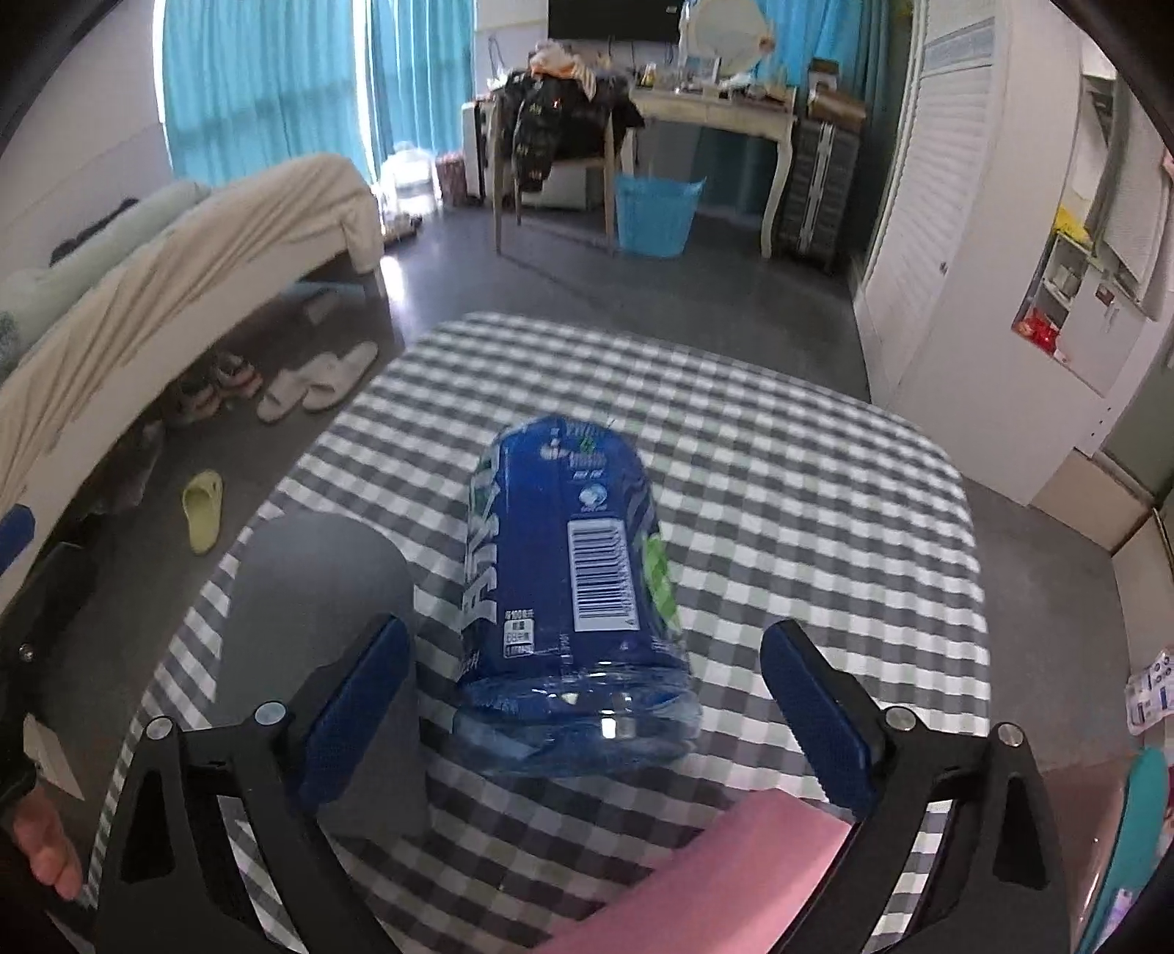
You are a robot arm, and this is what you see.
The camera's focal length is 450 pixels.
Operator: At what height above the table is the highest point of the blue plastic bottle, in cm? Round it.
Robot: 7cm
